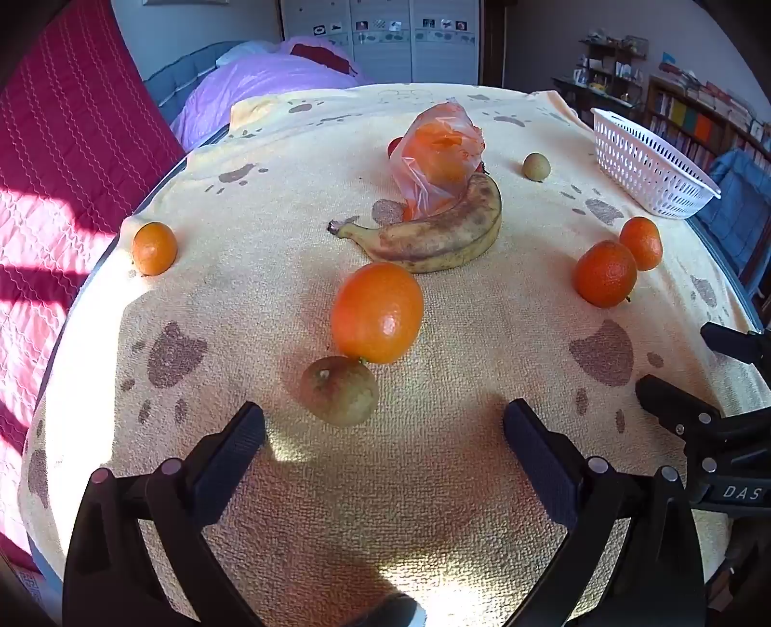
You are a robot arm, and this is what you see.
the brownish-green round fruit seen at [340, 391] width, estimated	2.8 cm.
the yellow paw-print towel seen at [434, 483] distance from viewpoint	9.5 cm.
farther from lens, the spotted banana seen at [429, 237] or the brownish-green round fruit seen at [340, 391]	The spotted banana.
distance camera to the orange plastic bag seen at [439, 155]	15.8 cm.
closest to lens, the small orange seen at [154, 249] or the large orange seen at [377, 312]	The large orange.
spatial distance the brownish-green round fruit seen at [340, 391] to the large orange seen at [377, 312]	3.0 cm.
